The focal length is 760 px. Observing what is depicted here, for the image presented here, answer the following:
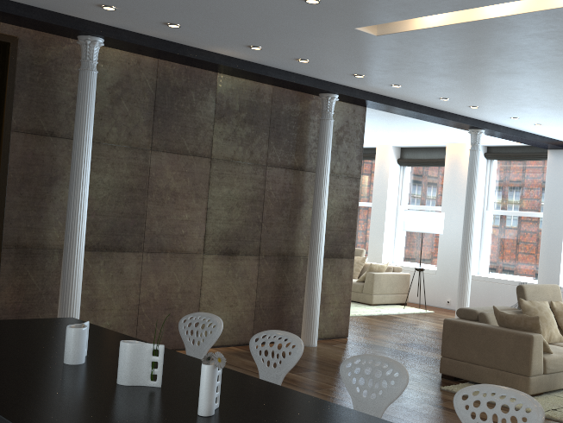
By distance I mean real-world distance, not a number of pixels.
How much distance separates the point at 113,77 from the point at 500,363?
4474mm

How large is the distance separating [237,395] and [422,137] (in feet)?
34.6

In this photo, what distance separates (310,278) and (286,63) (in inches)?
97.9

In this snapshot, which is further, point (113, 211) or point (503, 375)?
point (113, 211)

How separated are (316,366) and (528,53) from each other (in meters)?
3.58

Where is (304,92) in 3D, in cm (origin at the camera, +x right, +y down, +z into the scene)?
(27, -136, 881)

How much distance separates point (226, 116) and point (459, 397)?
5403 mm

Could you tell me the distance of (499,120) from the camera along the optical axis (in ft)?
33.8

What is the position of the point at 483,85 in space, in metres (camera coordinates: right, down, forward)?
(2.11, -1.32, 7.90)

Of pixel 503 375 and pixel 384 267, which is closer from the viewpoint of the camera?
pixel 503 375

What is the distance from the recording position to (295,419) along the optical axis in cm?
283

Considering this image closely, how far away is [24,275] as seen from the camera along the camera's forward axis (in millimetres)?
6838

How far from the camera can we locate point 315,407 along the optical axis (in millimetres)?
3016

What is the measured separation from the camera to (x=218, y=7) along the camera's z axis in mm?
5813

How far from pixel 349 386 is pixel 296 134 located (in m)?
5.38

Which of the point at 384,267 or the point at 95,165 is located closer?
the point at 95,165

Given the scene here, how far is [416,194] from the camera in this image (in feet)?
48.9

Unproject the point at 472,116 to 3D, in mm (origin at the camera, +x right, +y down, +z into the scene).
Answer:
(2567, -1279, 10133)

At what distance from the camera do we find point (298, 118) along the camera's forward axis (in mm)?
8831

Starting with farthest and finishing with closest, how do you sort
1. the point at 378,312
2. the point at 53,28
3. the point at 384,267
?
1. the point at 384,267
2. the point at 378,312
3. the point at 53,28

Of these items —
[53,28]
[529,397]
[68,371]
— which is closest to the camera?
[529,397]

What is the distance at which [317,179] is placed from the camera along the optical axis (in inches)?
345

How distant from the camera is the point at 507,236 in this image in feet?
43.5
